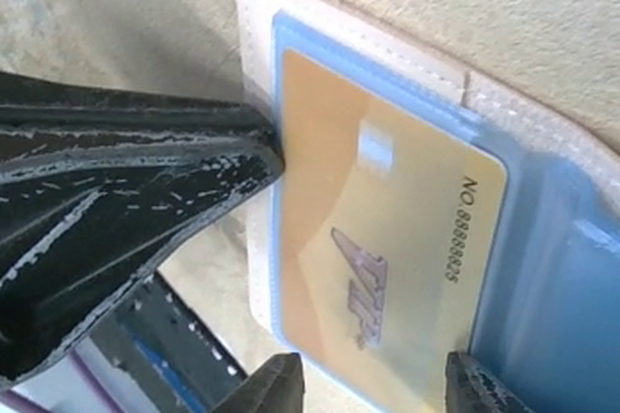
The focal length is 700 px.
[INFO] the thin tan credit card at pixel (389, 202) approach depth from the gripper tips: 2.0 cm
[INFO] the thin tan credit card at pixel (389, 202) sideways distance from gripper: right 0.4 cm
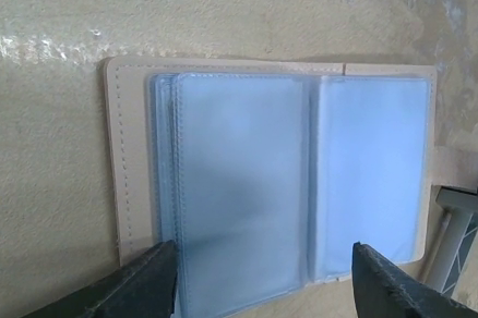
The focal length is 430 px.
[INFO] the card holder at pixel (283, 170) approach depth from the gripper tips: 4.1 cm
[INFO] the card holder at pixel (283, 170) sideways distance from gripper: right 0.7 cm
